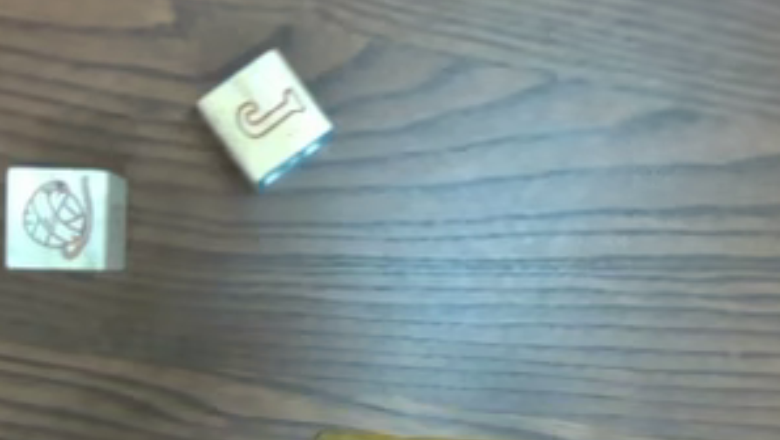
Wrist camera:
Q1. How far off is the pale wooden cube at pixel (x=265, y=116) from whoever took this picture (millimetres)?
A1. 258

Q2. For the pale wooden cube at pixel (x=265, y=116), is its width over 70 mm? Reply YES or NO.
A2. NO

